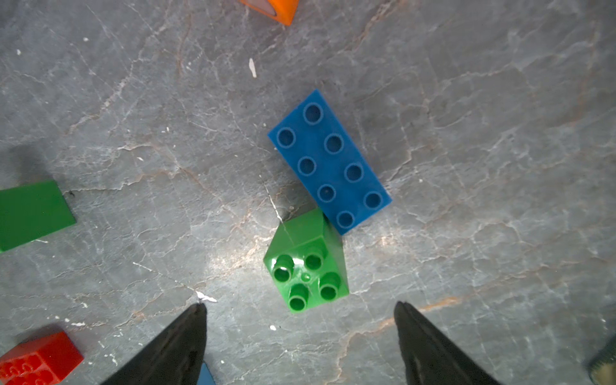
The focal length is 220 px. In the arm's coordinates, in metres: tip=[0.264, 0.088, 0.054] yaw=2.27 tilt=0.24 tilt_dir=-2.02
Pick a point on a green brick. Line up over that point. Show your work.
Green brick: at (308, 263)
Going straight down, the gripper lands at: (305, 299)
Gap right in the picture ~ 0.001 m
Gap up in the picture ~ 0.019 m
Picture right, in the arm's axes = (cos(yaw), sin(yaw)) = (cos(2.27), sin(2.27)) = (-0.644, 0.765)
Picture up, in the arm's axes = (-sin(yaw), cos(yaw)) = (-0.765, -0.644)
Move = gap right * picture right + gap up * picture up = 0.001 * (-0.644, 0.765) + 0.019 * (-0.765, -0.644) = (-0.015, -0.011) m
Target = tip + move = (0.264, 0.088) + (-0.015, -0.011) = (0.249, 0.077) m
Length of the move = sqrt((-0.015)**2 + (-0.011)**2) = 0.019 m
Lined up before the move (within 0.02 m)? 0.019 < 0.02, so yes
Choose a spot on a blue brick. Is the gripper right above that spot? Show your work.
Blue brick: at (328, 160)
Going straight down, the gripper lands at: (305, 299)
Gap right in the picture ~ 0.009 m
Gap up in the picture ~ 0.060 m
Picture right, in the arm's axes = (cos(yaw), sin(yaw)) = (cos(2.27), sin(2.27)) = (-0.644, 0.765)
Picture up, in the arm's axes = (-sin(yaw), cos(yaw)) = (-0.765, -0.644)
Move = gap right * picture right + gap up * picture up = 0.009 * (-0.644, 0.765) + 0.060 * (-0.765, -0.644) = (-0.052, -0.032) m
Target = tip + move = (0.264, 0.088) + (-0.052, -0.032) = (0.212, 0.056) m
Length of the move = sqrt((-0.052)**2 + (-0.032)**2) = 0.061 m
Lined up (within 0.02 m)? 0.061 >= 0.02, so no
